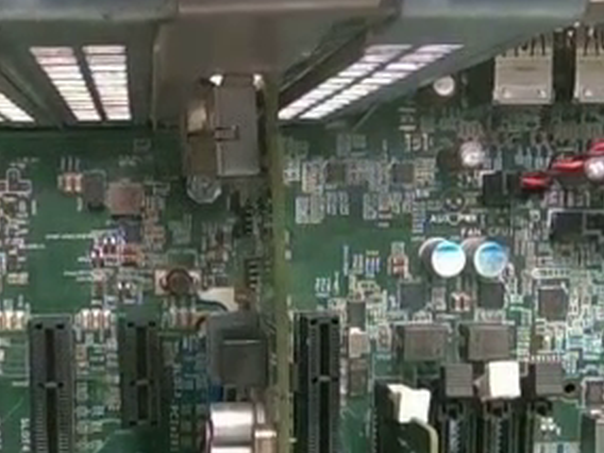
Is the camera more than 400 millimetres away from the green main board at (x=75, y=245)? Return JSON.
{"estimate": false}
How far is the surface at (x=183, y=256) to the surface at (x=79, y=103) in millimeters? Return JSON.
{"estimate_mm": 56}
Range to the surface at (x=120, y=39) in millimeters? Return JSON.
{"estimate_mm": 95}
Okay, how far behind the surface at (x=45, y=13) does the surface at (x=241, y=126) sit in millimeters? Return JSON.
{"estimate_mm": 43}
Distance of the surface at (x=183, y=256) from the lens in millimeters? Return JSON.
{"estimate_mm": 194}
